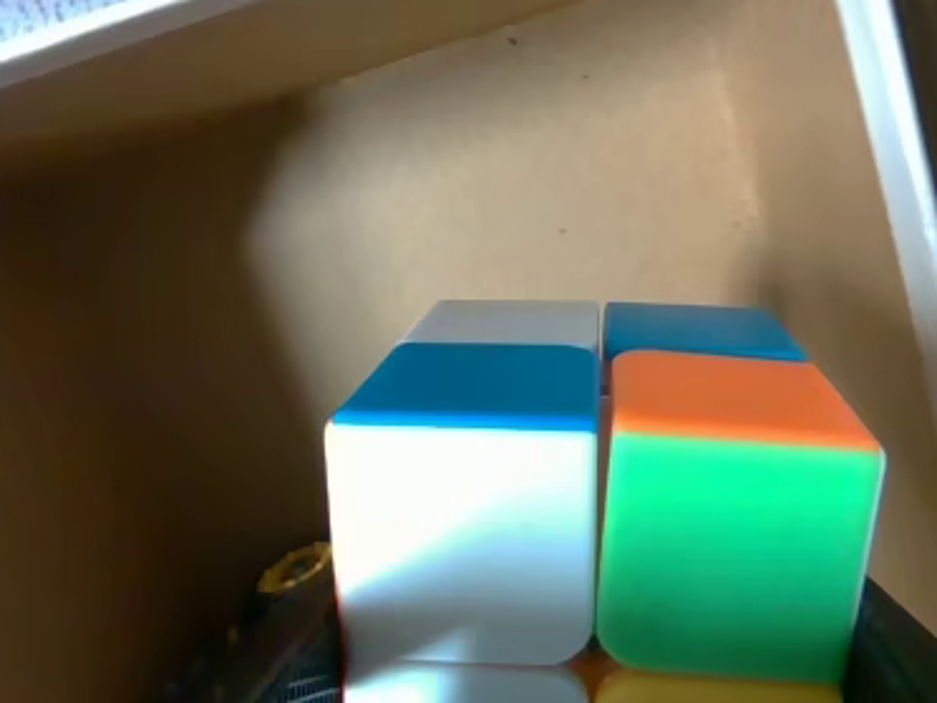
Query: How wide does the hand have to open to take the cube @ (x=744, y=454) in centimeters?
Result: My estimate is 2.4 centimetres.
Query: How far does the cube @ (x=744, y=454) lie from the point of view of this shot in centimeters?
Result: It's 7.4 centimetres away.
